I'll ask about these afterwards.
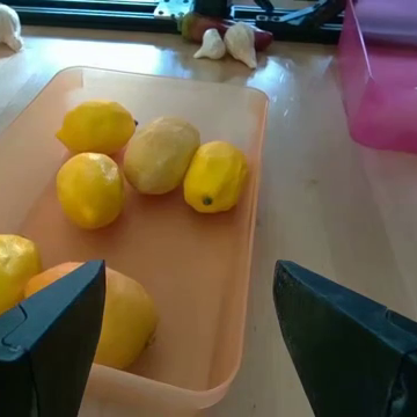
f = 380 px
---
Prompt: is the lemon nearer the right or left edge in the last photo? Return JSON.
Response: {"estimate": "left"}

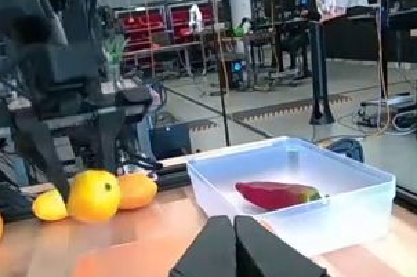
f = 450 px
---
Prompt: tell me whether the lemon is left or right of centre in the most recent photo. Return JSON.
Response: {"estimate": "left"}

